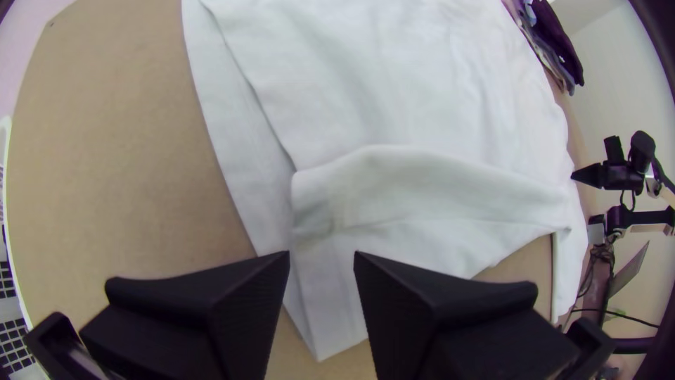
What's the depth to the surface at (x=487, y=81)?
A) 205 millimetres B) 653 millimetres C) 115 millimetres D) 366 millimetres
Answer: A)
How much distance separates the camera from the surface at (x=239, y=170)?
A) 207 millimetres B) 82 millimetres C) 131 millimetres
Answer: C)
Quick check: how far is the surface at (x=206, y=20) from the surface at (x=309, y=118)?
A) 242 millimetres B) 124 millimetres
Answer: B)
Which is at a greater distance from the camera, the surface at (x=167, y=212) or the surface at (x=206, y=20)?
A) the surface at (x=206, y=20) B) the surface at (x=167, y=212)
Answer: A)
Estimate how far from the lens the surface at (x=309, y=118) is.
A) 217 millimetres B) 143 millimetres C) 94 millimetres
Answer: B)
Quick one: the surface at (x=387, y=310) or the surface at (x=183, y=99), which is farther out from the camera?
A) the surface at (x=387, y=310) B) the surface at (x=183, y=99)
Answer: B)
